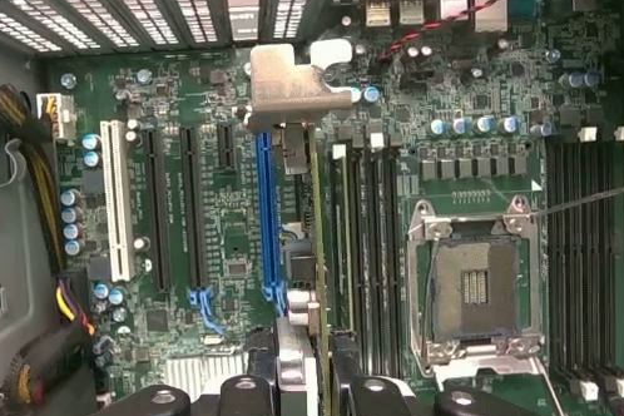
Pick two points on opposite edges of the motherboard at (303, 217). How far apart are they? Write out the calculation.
Actual size ≈ 31.3 cm
Endpoints: (63, 216), (619, 220)
Size in the image = √((619 - 63)² + (220 - 216)²) = 556 px
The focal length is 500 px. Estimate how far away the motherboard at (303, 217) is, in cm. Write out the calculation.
Depth = focal length · actual size / size in the image = 500 · 31.3 / 556 = 28.1 cm
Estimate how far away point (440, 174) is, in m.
0.27
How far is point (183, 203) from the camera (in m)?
0.28
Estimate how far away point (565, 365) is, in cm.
28.4
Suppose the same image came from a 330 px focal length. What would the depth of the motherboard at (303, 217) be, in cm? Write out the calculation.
Depth = focal length · actual size / size in the image = 330 · 31.3 / 556 = 18.6 cm
